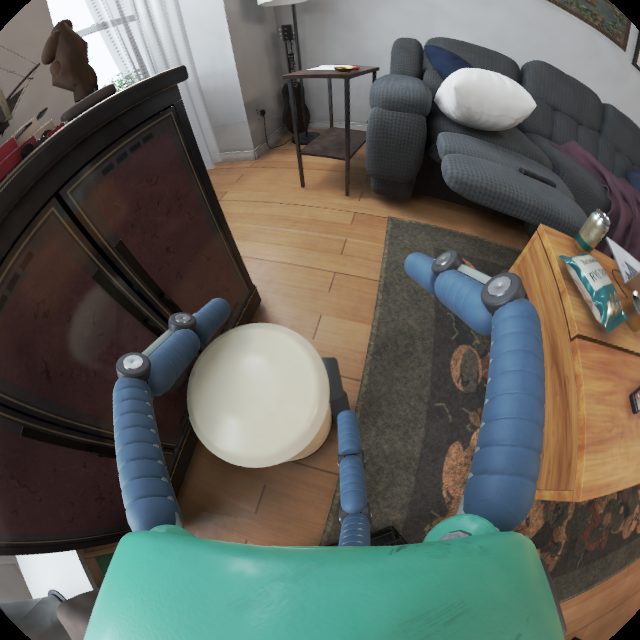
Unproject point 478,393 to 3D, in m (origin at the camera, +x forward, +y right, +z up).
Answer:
(0.697, 0.503, -0.233)

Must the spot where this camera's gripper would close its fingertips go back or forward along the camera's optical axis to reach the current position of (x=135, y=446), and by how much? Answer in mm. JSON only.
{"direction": "back", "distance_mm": 112}

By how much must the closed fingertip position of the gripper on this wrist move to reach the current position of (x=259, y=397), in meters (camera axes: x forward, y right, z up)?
(0.197, -0.094, -0.102)

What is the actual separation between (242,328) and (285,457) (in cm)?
22.9

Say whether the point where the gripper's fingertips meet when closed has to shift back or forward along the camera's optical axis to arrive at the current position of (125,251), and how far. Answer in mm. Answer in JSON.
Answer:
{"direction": "forward", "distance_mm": 169}

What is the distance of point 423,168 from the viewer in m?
1.012

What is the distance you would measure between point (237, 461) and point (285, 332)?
8.88 inches

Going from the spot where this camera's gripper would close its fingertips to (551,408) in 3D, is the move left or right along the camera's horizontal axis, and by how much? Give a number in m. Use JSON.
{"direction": "right", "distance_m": 0.448}

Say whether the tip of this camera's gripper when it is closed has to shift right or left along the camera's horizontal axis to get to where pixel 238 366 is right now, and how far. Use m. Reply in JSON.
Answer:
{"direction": "left", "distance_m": 0.132}

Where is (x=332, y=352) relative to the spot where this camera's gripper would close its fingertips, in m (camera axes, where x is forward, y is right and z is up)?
(0.641, 0.034, -0.090)

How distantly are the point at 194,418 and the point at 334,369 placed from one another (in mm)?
244

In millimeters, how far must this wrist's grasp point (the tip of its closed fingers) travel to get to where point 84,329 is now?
390

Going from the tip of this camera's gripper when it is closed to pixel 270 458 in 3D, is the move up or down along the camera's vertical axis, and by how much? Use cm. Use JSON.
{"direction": "down", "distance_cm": 19.1}

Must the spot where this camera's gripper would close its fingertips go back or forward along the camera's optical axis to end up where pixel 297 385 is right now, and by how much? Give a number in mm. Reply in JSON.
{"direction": "forward", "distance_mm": 212}

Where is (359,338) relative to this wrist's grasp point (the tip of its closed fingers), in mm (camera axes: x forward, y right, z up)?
(658, 122, -48)

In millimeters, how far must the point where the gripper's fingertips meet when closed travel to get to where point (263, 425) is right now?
245

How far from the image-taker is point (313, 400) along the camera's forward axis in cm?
37.2

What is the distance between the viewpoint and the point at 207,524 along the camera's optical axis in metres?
0.552

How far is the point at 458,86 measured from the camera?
0.490 metres

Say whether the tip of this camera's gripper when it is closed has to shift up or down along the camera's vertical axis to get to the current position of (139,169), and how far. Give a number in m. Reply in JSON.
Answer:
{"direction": "up", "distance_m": 0.258}
